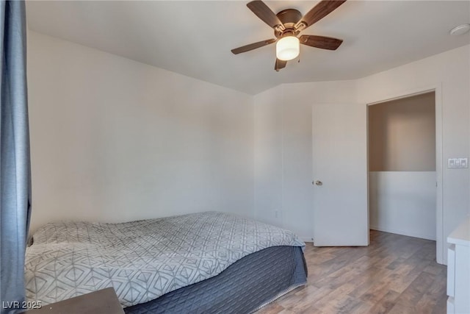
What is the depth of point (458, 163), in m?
2.396
